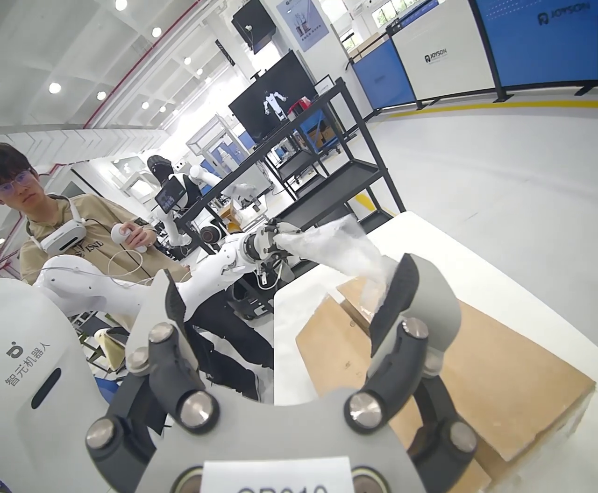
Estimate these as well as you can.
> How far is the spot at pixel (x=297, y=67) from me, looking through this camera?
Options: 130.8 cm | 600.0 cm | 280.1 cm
280.1 cm
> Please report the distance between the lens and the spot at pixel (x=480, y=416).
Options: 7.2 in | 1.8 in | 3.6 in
7.2 in
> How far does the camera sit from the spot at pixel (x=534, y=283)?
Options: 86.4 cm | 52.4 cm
86.4 cm
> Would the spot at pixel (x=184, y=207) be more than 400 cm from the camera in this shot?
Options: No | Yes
No
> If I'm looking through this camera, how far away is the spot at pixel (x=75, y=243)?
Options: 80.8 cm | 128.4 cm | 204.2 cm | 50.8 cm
80.8 cm
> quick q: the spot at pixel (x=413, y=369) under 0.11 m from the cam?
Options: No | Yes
Yes
